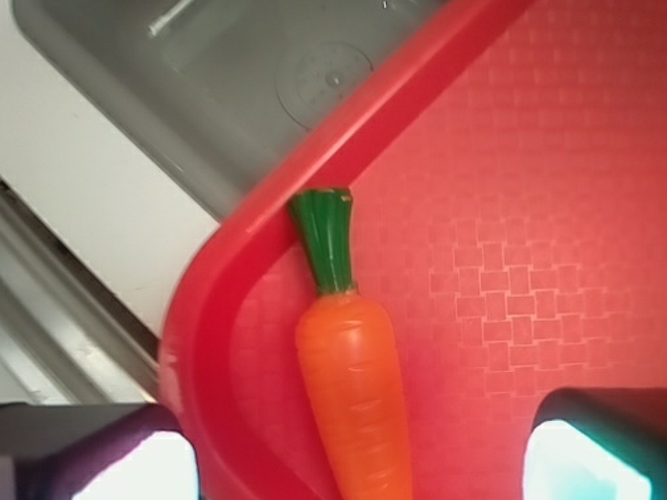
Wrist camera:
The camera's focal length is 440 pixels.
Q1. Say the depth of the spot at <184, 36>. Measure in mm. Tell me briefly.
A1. I'd estimate 178 mm.

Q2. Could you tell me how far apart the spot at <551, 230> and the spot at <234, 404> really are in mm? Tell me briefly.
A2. About 125 mm.

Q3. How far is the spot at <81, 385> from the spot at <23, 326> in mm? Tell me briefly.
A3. Roughly 30 mm in a straight line.

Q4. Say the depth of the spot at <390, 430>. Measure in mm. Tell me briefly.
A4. Somewhere near 124 mm.

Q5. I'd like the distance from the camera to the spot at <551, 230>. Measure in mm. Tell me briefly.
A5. Roughly 153 mm.

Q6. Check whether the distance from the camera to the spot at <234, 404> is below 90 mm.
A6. No

